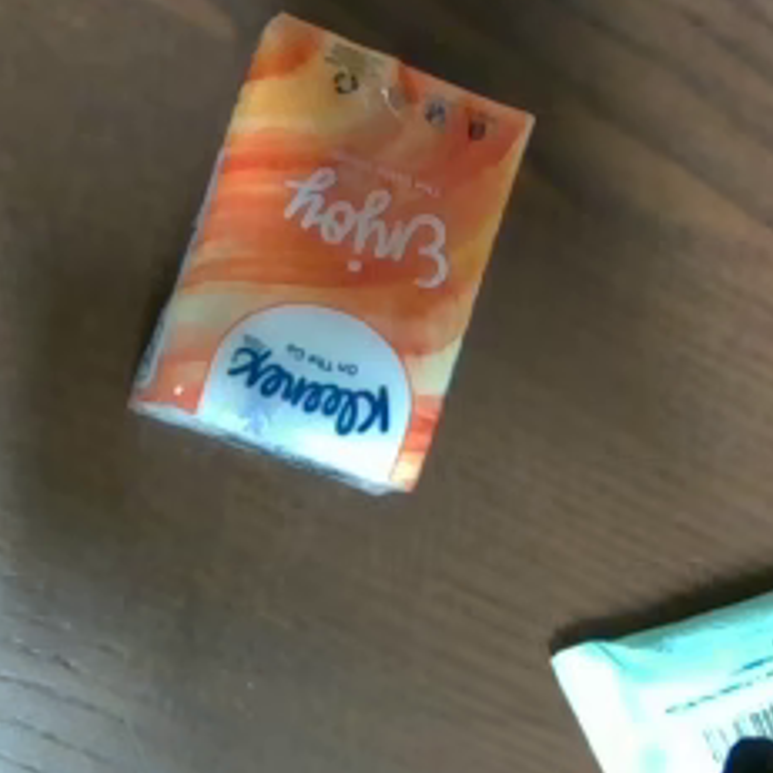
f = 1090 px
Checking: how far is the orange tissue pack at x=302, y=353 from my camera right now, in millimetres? 190 millimetres
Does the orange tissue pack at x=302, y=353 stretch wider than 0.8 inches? Yes
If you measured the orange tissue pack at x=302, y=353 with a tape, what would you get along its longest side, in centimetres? 7.3 centimetres
